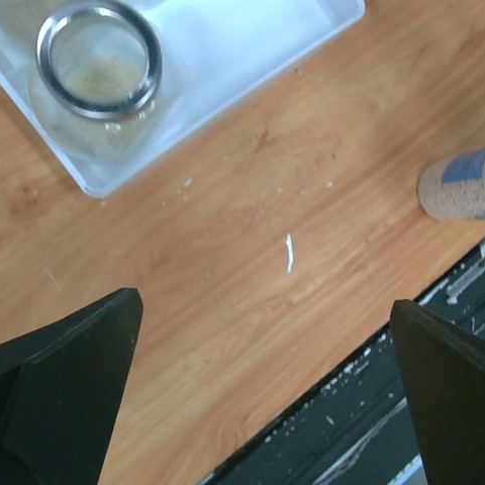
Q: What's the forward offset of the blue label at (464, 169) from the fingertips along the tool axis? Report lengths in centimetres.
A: 19.6 cm
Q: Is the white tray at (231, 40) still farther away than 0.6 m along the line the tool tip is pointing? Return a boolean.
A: false
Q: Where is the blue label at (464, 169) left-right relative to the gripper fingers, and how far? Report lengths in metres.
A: right: 0.158 m
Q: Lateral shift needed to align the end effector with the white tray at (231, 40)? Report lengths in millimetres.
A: left: 33 mm
